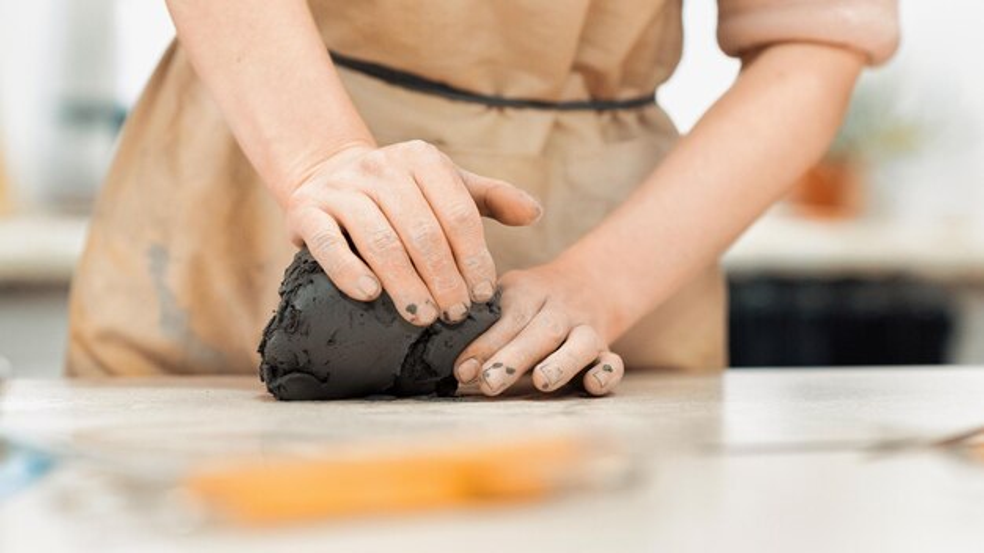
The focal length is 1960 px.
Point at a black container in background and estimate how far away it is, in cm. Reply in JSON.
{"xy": [838, 322], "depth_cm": 348.2}
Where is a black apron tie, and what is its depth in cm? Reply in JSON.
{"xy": [483, 98], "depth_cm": 158.7}
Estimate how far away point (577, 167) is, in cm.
162.5
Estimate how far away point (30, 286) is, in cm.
300.2
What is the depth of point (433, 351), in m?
1.331
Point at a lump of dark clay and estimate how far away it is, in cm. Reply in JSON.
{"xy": [357, 343], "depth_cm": 130.8}
